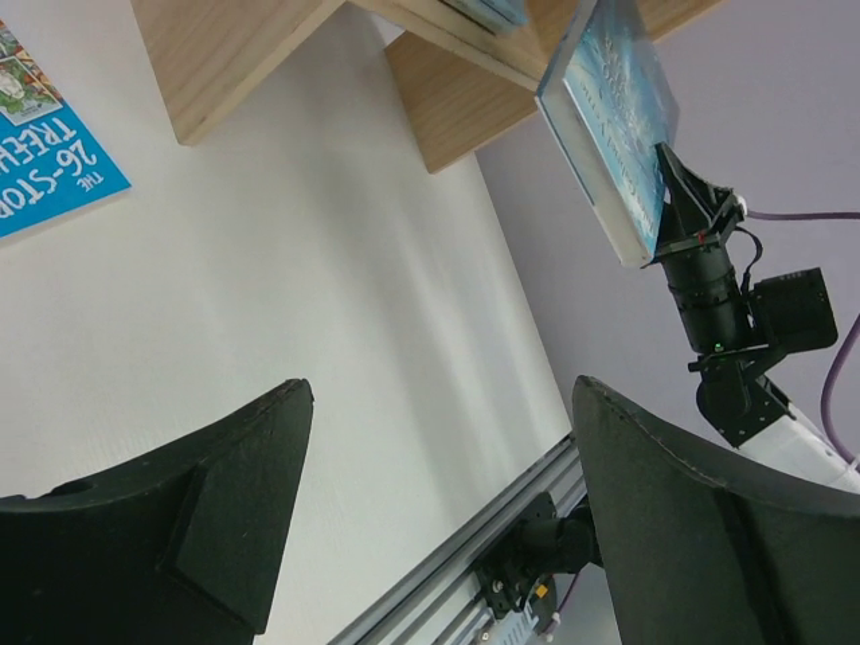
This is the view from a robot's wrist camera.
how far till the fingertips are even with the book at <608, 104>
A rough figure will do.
27 cm ahead.

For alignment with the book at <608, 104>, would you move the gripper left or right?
From what I can see, right.

